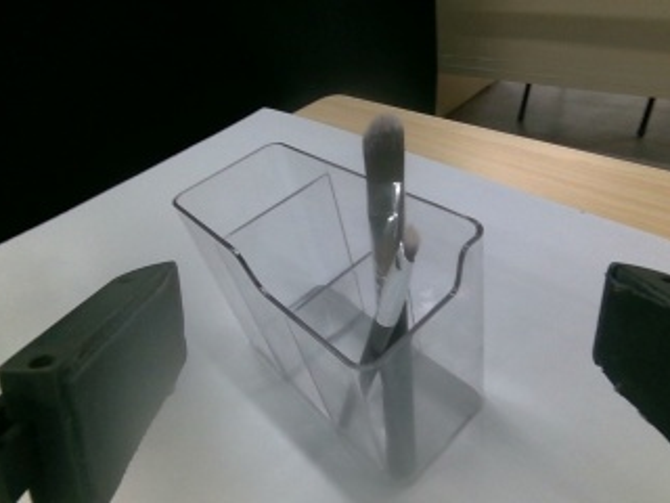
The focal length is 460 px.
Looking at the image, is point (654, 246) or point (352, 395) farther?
point (654, 246)

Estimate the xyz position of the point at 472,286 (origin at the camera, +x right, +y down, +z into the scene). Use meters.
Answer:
(0.046, 0.012, 0.151)

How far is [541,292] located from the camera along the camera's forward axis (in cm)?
24.4

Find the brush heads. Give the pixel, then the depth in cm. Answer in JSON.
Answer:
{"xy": [386, 143], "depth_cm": 16.2}

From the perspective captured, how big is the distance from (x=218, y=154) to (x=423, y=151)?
0.695 ft

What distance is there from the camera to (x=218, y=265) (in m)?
0.20

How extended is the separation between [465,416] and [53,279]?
1.088ft

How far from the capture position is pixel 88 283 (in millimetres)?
350

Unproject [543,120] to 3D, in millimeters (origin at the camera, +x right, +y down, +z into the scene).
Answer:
(781, -491, 1671)

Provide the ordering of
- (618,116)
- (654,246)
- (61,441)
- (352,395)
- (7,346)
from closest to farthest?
1. (61,441)
2. (352,395)
3. (654,246)
4. (7,346)
5. (618,116)

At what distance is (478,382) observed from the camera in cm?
19.0

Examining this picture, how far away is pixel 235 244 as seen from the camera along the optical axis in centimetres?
18.9

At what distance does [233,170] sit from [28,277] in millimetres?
264

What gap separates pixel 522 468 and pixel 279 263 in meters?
0.13

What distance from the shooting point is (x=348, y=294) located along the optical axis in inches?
7.00

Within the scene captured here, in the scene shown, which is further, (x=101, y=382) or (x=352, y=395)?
(x=352, y=395)

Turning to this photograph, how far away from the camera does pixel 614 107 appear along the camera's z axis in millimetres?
1624

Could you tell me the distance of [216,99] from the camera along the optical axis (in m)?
0.84
